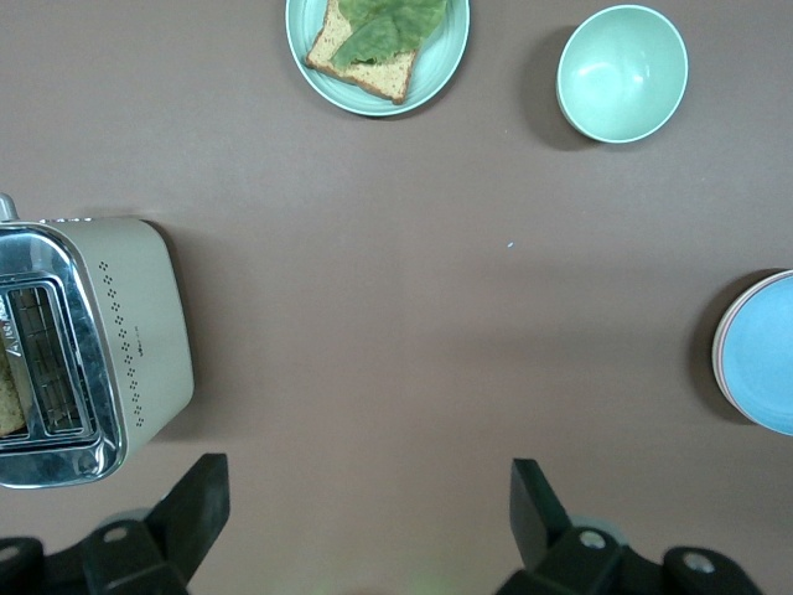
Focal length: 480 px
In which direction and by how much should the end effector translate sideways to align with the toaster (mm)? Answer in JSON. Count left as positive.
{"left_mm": 268}
